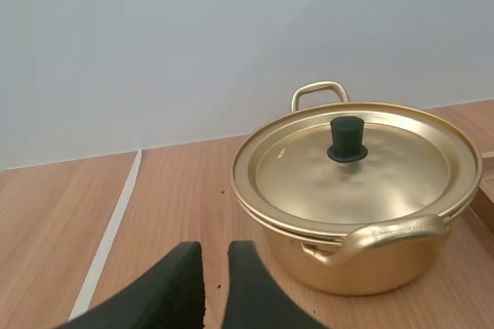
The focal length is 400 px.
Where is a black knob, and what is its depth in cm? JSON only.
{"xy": [348, 149], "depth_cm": 27.2}
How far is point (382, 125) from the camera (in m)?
0.32
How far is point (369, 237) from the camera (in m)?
0.19
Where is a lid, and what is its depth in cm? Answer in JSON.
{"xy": [332, 169], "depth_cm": 27.0}
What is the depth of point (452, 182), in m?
0.25
